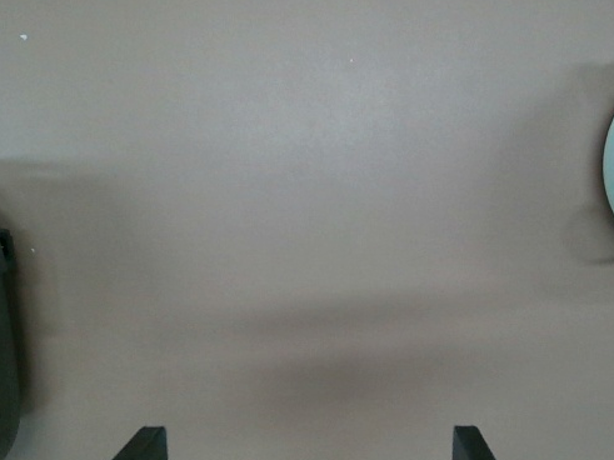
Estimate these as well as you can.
Distance of the spot at column 290, row 174 from camera < 30 centimeters?
Answer: No
Work out how far the spot at column 31, row 15 is from the spot at column 438, row 124. Tell me briefly.
Answer: Around 47.3 centimeters.
How far away from the viewer does the spot at column 188, row 125 sit? Tell me briefly.
Answer: Approximately 57.0 centimeters.
What's the camera depth reading for the spot at column 31, row 15? Tell me briefly.
Answer: Maybe 57.7 centimeters.
If you stretched a string from the spot at column 547, row 390 straight to the spot at column 290, row 174, how long would it be? Tell me briefly.
Answer: Around 39.9 centimeters, point to point.
The spot at column 438, row 124 is how far from the camera? Tell me briefly.
Answer: 54.2 centimeters, roughly.
Less than 80 centimeters from the camera: is that where the spot at column 547, row 390 is?
Answer: Yes
